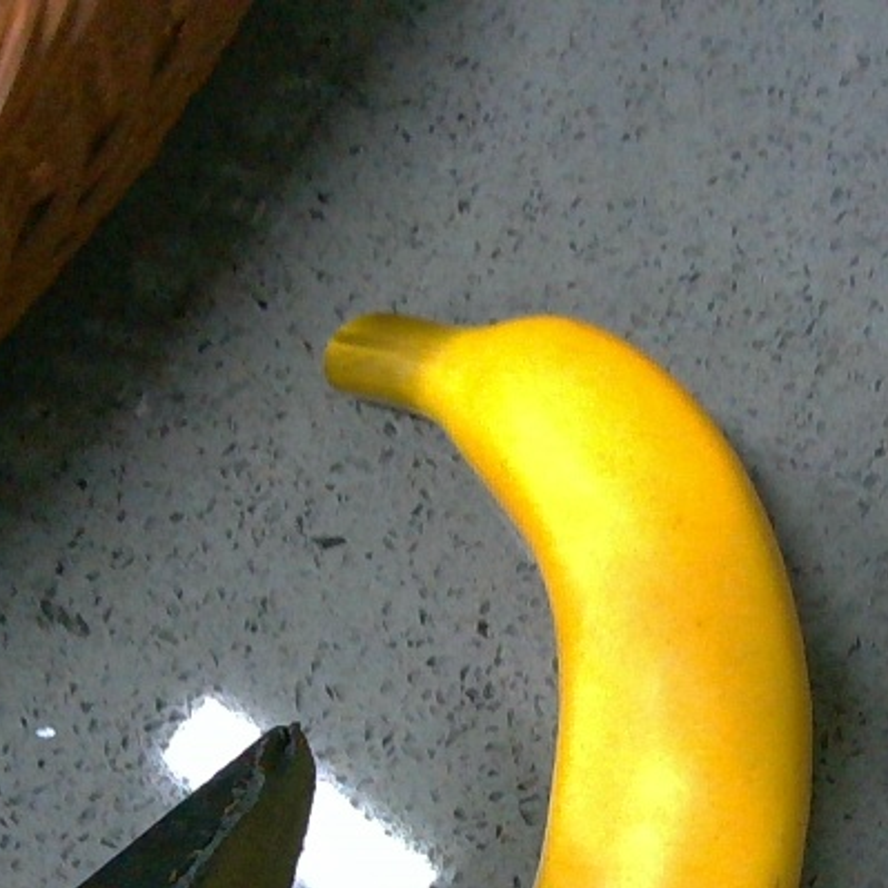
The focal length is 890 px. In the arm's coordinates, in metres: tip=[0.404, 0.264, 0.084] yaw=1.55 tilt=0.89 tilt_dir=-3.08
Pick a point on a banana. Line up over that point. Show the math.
Banana: pixel (659, 737)
Spot straight below the gripper: (643, 760)
Offset right in the image ≈ 0.002 m
Offset up in the image ≈ 0.003 m
Image right, in the arm's axes = (cos(yaw), sin(yaw)) = (cos(1.55), sin(1.55)) = (0.021, 1.000)
Image up, in the arm's axes = (-sin(yaw), cos(yaw)) = (-1.000, 0.021)
Move = offset right · image right + offset up · image up = 0.002 · (0.021, 1.000) + 0.003 · (-1.000, 0.021) = (-0.003, 0.002) m
New position = tip + move = (0.404, 0.264) + (-0.003, 0.002) = (0.401, 0.266) m
Length of the move = √((-0.003)² + 0.002²) = 0.004 m
Lined up before moving (within 0.02 m)? 0.004 < 0.02, so yes
